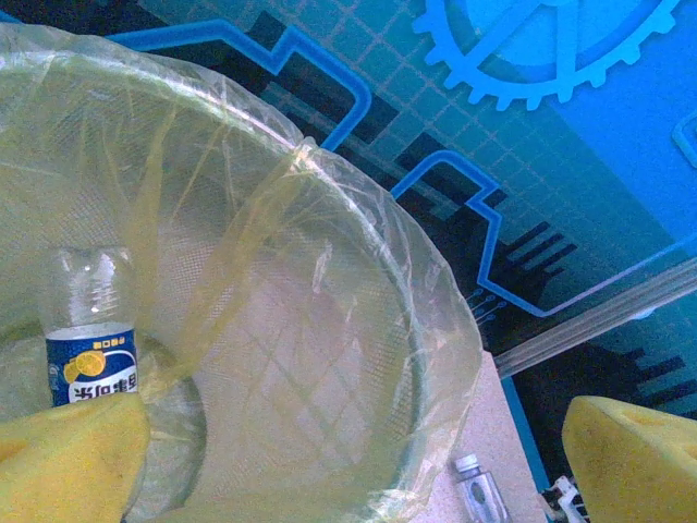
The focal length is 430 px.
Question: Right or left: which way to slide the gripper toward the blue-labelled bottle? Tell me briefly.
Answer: That's left.

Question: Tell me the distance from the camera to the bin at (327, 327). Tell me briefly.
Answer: I'd estimate 30.8 cm.

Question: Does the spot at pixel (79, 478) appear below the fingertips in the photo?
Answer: Yes.

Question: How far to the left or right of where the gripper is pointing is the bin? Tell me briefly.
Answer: Roughly 2.0 cm to the left.

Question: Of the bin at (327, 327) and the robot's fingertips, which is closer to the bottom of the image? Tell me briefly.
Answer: The robot's fingertips are nearer the bottom of the image than the bin at (327, 327).

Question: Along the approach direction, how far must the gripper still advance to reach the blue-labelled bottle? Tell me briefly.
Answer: The blue-labelled bottle: 16.1 cm.

